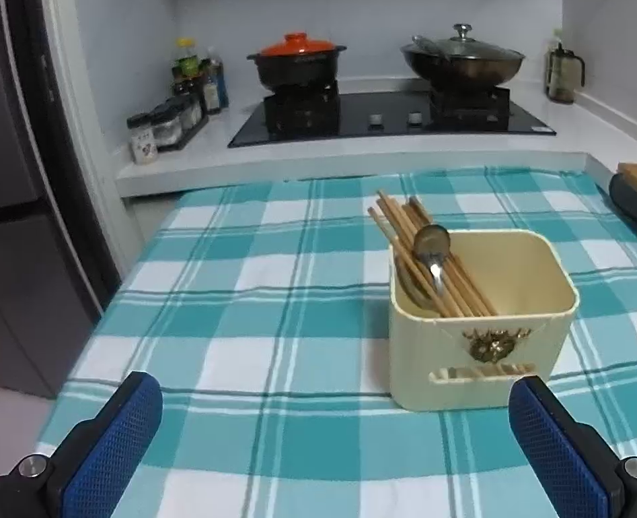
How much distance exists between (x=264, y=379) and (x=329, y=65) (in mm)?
789

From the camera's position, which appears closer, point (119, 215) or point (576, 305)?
point (576, 305)

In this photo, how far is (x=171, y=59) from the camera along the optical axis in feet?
3.539

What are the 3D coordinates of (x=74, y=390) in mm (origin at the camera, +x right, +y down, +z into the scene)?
(-291, 155, 415)

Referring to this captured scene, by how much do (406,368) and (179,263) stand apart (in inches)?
16.33

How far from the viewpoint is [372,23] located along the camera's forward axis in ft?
3.654

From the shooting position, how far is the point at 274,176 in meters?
0.806

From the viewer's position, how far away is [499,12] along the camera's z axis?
3.429 ft

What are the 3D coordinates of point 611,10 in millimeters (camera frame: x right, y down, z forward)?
(768, -663, 748)

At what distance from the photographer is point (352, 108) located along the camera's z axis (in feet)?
3.421

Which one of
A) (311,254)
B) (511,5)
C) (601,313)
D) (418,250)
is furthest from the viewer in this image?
(511,5)

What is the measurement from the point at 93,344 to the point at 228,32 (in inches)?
41.58

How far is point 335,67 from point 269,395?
2.740 ft

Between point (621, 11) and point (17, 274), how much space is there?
174.4 cm

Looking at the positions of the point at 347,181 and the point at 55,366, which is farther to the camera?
the point at 55,366

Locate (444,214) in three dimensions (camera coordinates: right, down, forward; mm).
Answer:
(207, -73, 658)

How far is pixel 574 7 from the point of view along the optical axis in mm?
926

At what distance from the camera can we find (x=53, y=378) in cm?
117.9

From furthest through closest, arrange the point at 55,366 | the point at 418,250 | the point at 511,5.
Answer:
the point at 55,366, the point at 511,5, the point at 418,250

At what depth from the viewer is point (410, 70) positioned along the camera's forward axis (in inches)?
46.93

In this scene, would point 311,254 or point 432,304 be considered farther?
point 311,254

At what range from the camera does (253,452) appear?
0.347 metres

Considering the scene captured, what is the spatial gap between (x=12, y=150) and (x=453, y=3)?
1.265 metres
